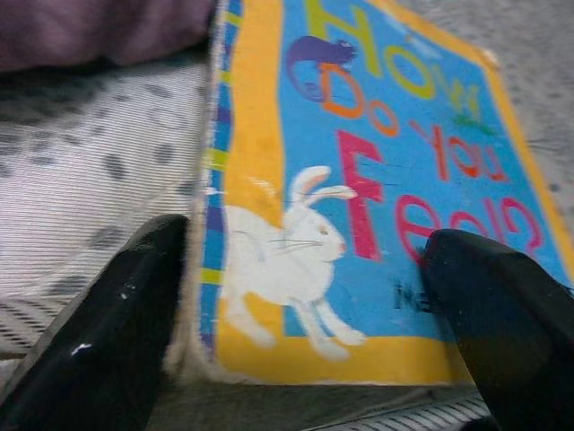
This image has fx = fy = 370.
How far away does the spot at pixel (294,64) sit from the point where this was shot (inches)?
It's about 5.0 in away.
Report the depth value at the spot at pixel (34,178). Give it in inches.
The spot at pixel (34,178) sits about 3.5 in away.
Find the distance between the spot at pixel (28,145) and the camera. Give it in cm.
The depth is 9.1 cm.
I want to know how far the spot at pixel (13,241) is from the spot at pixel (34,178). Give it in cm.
The distance is about 1.7 cm.
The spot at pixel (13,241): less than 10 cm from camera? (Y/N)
Y
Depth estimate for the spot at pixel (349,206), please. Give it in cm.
That's 10.5 cm.
